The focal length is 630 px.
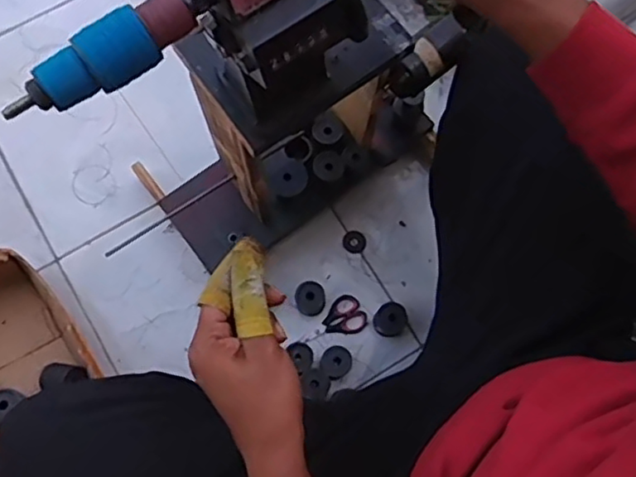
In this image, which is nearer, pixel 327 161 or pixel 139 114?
pixel 327 161

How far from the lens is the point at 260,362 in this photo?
46.5 cm

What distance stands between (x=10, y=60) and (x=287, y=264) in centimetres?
57.6

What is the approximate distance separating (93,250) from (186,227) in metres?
0.162

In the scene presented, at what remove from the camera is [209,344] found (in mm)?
465

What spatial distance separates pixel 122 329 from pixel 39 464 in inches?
14.13

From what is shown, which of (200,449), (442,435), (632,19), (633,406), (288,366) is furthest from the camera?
(632,19)

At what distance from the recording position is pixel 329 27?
1.587 ft

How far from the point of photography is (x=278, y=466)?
0.456 metres

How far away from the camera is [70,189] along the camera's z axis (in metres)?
0.979

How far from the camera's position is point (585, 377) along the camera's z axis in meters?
0.467

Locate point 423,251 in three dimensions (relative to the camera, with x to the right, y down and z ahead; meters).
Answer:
(0.163, 0.020, 0.973)

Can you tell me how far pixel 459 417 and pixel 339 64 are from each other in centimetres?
34.7

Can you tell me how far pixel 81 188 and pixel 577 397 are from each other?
0.791m

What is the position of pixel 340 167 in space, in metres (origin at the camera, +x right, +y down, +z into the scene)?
(0.032, -0.100, 0.890)

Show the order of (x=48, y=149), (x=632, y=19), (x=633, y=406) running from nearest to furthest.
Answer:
(x=633, y=406)
(x=632, y=19)
(x=48, y=149)

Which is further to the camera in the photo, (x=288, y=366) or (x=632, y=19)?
(x=632, y=19)

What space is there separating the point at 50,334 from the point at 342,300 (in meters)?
0.432

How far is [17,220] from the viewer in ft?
3.183

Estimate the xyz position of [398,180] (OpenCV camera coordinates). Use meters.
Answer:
(0.129, -0.093, 1.003)

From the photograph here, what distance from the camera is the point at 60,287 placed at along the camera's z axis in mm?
948

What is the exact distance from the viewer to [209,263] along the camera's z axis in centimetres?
90.9
